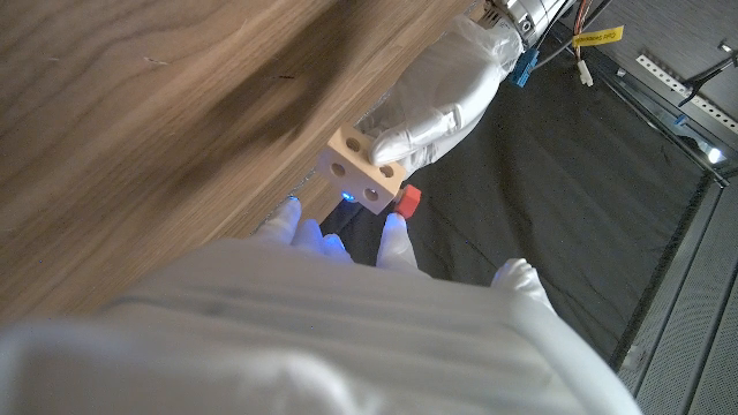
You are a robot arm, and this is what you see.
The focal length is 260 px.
[INFO] point (70, 103) vs point (271, 39) closest: point (70, 103)
[INFO] closer to viewer point (308, 59) vs point (671, 171): point (308, 59)
[INFO] point (535, 174) depth (from camera) (inches): 31.5
[INFO] distance from camera to point (225, 38) (inches): 7.4
